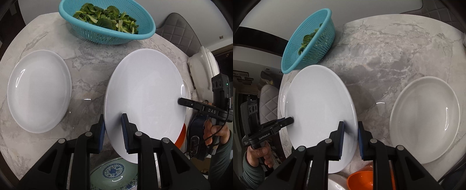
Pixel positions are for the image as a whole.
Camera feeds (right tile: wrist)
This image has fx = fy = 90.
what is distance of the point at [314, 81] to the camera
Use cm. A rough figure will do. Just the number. 16
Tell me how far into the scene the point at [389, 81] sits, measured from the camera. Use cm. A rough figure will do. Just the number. 15
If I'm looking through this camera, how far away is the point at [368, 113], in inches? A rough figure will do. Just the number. 7
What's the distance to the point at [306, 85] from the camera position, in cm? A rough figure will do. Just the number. 18
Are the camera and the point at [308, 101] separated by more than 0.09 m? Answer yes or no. yes
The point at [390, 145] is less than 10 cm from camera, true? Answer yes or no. no
